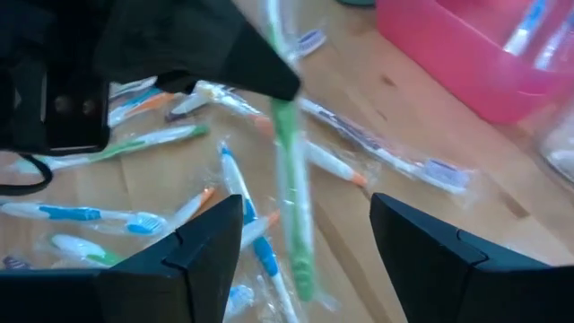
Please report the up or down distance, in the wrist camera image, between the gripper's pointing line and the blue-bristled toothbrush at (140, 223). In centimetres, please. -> Approximately 6.9 centimeters down.
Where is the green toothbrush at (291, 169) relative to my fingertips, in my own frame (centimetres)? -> Roughly 0.8 centimeters to the left, 0.4 centimeters up and 2.9 centimeters forward.
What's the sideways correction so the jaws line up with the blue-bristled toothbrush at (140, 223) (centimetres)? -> It's 12.2 centimeters to the left.
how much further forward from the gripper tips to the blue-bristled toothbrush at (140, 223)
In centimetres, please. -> The blue-bristled toothbrush at (140, 223): 9.6 centimeters.
